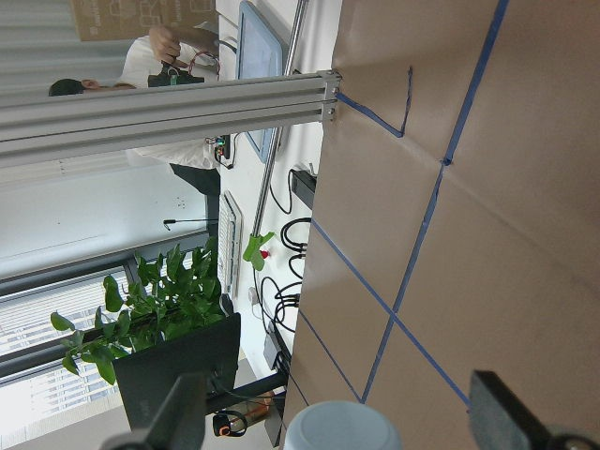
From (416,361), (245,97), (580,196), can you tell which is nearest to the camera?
(580,196)

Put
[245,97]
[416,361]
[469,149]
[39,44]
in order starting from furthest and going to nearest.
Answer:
[39,44] > [416,361] > [245,97] > [469,149]

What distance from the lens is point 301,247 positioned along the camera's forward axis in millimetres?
917

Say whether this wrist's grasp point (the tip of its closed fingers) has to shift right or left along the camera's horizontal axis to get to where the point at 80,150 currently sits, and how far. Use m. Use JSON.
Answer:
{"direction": "left", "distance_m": 0.256}

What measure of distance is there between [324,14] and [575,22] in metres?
0.47

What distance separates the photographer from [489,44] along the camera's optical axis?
39.4cm

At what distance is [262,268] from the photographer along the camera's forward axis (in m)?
1.18

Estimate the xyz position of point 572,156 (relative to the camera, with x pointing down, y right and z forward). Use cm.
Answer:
(-5.6, 21.8, 35.0)

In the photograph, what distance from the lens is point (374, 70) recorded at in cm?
53.5

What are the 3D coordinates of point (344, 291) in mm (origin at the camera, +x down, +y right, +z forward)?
(111, 71, 732)

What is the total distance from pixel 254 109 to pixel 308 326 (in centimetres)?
50.4

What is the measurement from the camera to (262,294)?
133.4 centimetres

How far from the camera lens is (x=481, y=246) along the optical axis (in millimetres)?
454

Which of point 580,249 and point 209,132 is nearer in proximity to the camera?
point 580,249

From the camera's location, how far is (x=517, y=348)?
1.453 ft

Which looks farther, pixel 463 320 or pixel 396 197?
pixel 396 197

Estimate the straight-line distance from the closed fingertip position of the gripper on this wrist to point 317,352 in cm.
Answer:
75.9

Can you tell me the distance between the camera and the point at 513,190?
0.41 m

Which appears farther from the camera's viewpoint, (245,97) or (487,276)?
(245,97)

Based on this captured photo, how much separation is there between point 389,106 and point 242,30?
0.56 m

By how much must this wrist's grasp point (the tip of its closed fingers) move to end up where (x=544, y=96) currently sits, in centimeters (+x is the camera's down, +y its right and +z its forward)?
(-16.4, 18.8, 19.9)

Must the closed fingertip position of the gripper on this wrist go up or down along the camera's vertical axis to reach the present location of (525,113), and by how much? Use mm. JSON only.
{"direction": "up", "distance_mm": 154}

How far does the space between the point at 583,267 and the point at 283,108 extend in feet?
1.26

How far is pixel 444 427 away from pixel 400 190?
0.32 metres

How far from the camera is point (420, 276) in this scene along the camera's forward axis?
55.0cm

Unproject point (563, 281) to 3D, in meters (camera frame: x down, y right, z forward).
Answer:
(0.050, 0.230, 0.382)

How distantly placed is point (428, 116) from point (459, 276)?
18.1 centimetres
